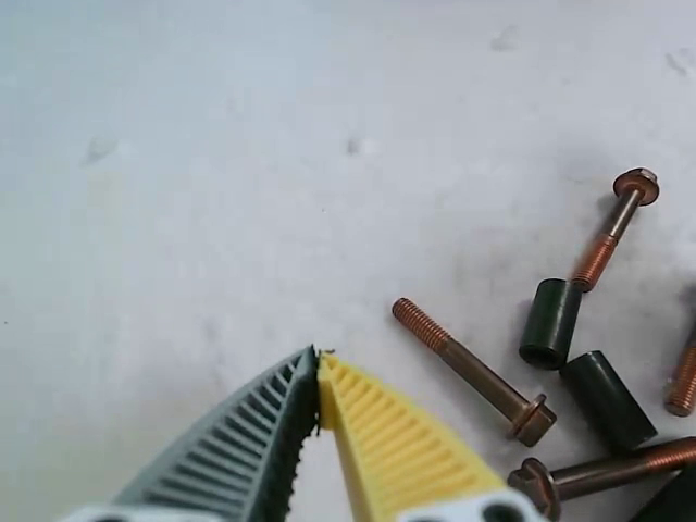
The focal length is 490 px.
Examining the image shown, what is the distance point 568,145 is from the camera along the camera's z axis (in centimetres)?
27.2

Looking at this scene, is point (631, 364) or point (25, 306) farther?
point (25, 306)

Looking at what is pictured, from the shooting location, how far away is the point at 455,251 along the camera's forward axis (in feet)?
0.774

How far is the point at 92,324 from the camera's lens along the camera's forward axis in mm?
232

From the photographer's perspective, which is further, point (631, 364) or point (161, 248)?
point (161, 248)

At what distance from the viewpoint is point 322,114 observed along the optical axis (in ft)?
0.999

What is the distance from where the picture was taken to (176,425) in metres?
0.201

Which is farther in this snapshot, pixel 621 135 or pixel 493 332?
pixel 621 135

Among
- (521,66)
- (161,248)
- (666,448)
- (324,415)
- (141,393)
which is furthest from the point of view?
(521,66)

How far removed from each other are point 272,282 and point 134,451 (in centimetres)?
9.1

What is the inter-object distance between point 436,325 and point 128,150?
8.49 inches

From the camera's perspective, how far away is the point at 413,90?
31.2 centimetres

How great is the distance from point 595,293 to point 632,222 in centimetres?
4.8

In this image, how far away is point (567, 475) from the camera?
0.171m

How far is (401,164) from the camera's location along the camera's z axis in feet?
0.894

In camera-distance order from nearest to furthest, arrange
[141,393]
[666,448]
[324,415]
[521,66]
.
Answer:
[324,415], [666,448], [141,393], [521,66]

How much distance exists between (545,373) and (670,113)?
18.7 cm

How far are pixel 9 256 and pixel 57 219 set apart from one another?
3.0 cm

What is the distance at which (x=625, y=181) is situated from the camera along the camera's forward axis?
0.790 ft

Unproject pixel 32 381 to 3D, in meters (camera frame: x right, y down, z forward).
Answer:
(-0.141, 0.052, 0.218)

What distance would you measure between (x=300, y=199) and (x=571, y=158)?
148mm

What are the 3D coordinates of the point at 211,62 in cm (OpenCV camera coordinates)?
(-9.7, -14.1, 34.5)

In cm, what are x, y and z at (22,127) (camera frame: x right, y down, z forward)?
(-21.4, -8.9, 32.0)
